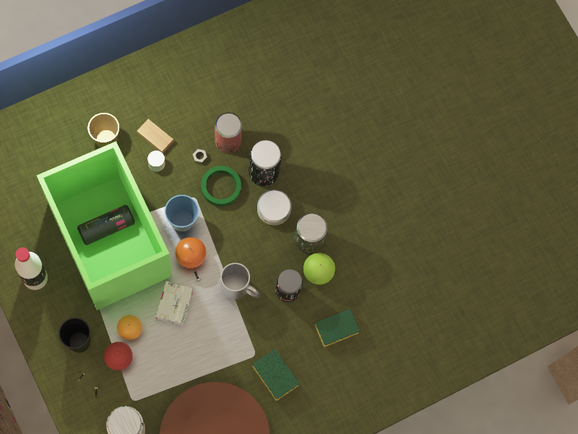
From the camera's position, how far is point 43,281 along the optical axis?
311.3cm

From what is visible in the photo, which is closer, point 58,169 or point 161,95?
point 58,169

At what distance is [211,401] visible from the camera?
3080 mm

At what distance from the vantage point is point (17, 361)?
4.02 m

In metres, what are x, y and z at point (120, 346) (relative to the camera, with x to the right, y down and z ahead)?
(-0.399, 0.307, 3.052)

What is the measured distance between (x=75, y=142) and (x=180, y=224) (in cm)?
34.1

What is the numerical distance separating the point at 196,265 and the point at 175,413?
359 mm

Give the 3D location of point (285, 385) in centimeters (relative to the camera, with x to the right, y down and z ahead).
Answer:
(-0.9, 40.1, 307.7)

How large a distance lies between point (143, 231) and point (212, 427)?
1.677ft

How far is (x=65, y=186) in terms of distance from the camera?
10.206 feet

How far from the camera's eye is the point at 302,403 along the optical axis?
10.168 feet

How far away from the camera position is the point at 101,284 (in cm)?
293.2

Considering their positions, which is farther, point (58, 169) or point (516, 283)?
point (516, 283)

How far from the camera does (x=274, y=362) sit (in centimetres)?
309.1

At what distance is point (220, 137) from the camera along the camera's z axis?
316.9cm

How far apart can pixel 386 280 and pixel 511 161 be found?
45.7 centimetres

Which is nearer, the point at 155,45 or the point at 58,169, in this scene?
the point at 58,169

